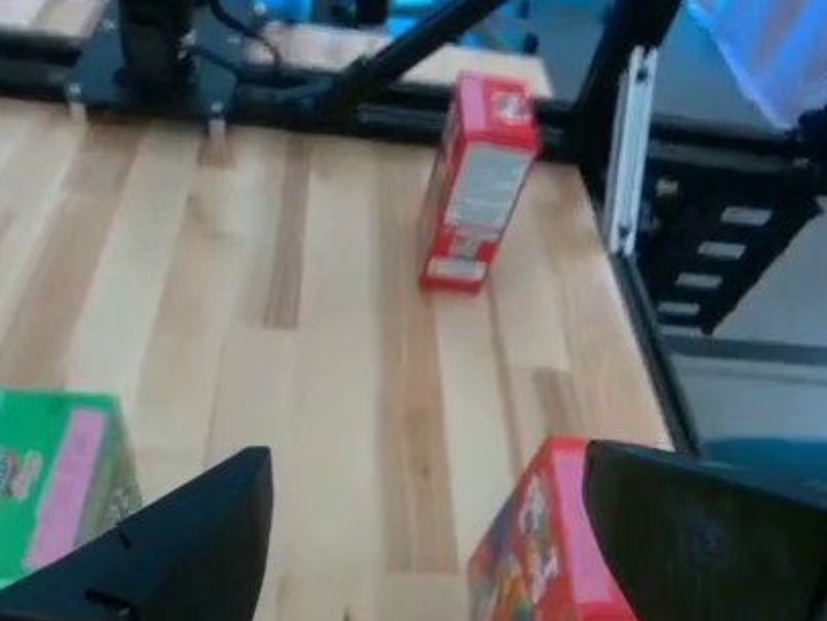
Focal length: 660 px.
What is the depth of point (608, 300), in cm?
48.0
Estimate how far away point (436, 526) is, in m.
0.35
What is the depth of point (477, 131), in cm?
36.6
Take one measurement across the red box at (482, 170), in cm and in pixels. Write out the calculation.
Real size: about 13.4 cm
Opposite edges: (450, 288), (507, 80)
Size in pixels = sqrt((507 - 450)^2 + (288 - 80)^2) = 216 px
